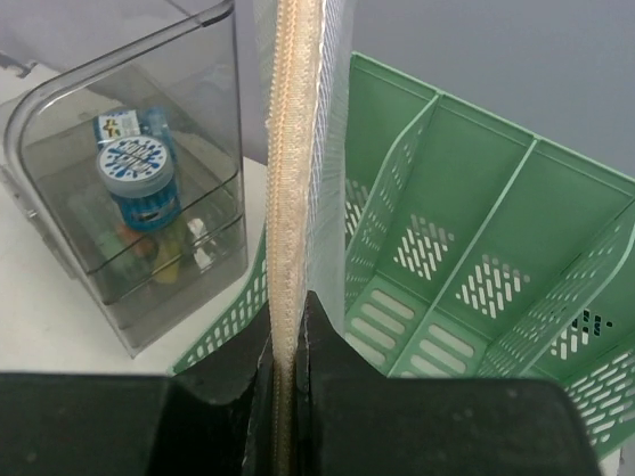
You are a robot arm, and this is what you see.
The z-distance from the camera to point <211, 5> is 0.303 m.
The estimated depth of point <505, 236> from the camera is 0.405 m.
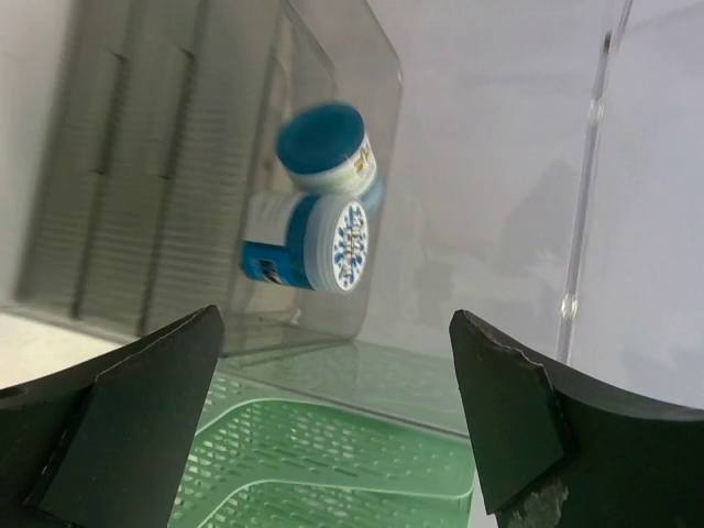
The z-distance from the camera to point <454, 274> is 0.514 m.
The estimated depth of point <554, 98> from the camera is 0.424 m.
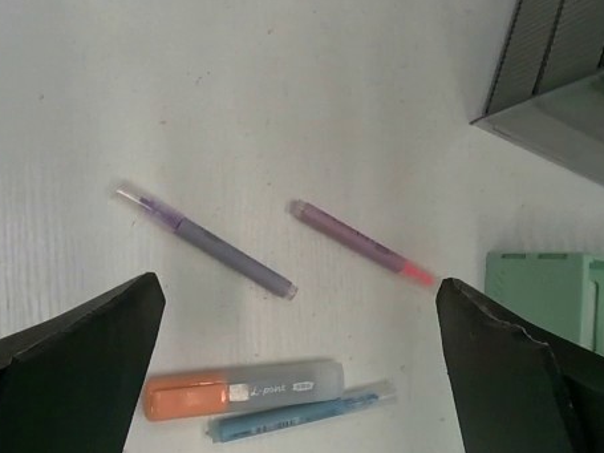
The z-distance from the camera to point <509, 52> is 0.367 m.
The estimated depth of point <259, 176> from the camera is 0.324 m.
